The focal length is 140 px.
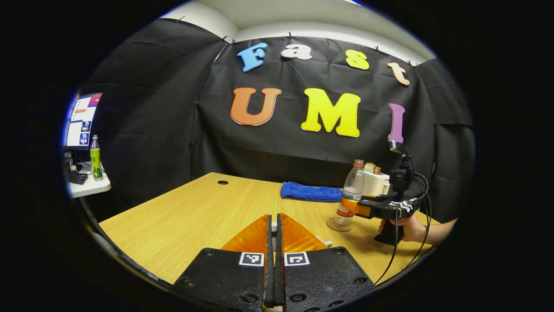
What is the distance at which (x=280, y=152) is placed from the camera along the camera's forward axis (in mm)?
726

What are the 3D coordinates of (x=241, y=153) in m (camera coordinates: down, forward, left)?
(-0.042, 0.752, 0.198)

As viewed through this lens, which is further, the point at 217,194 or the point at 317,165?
the point at 317,165

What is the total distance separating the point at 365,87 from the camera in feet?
2.086

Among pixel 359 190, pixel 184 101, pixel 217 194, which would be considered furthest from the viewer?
pixel 184 101

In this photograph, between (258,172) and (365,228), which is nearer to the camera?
(365,228)

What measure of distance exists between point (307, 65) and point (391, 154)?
0.843 m

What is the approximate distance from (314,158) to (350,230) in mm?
462

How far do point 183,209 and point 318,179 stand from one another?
0.651 meters

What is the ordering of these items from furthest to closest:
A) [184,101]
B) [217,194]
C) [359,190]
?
[184,101], [217,194], [359,190]

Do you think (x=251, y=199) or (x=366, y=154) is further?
(x=366, y=154)

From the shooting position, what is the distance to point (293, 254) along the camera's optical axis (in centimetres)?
6.6

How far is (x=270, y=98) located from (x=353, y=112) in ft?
1.630

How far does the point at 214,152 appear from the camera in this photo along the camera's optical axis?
77.8 cm

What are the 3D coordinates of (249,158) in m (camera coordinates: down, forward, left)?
(-0.009, 0.752, 0.153)

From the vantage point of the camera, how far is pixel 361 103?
64.8 centimetres

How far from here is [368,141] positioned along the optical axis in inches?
25.44

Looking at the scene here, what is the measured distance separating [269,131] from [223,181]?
38.6 centimetres

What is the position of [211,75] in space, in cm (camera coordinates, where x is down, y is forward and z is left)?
(-69.1, 73.2, 46.9)

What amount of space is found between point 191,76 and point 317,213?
108.8 cm

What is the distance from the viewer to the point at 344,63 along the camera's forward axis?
2.144 feet

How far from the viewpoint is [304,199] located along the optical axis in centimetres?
54.0

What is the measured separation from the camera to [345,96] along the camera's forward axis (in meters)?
0.667
